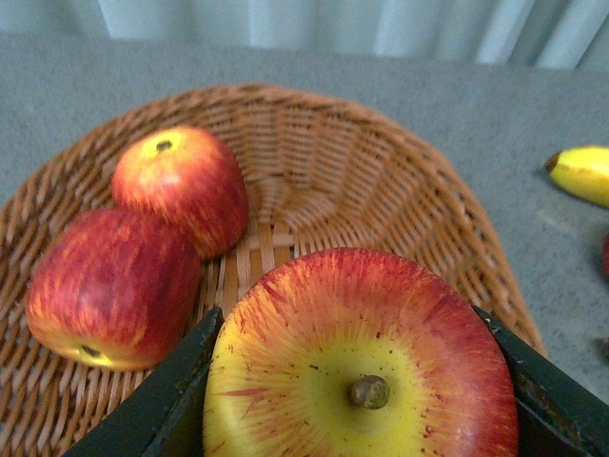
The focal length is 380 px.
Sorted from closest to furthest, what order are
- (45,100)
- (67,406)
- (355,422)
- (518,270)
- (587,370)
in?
(355,422)
(67,406)
(587,370)
(518,270)
(45,100)

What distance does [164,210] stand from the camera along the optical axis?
0.580ft

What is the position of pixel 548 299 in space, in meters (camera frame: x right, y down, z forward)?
(0.156, 0.042, 0.241)

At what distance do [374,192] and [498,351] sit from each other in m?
0.173

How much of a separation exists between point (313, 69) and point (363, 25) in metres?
0.085

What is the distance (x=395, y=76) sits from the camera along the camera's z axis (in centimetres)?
40.6

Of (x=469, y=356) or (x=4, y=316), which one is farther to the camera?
(x=4, y=316)

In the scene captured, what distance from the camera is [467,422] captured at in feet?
0.218

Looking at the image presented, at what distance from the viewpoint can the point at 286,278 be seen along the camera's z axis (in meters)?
0.081

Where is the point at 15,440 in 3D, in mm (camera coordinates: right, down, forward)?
(-118, 85, 155)

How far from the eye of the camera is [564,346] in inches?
8.73

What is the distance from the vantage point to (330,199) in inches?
10.41

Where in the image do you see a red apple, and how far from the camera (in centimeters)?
(362, 362), 7.4 centimeters

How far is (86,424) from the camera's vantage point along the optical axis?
17.0 centimetres

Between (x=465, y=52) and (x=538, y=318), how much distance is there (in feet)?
1.144

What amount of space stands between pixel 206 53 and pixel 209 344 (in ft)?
1.343

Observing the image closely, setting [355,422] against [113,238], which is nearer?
[355,422]

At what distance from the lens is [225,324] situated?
0.082 metres
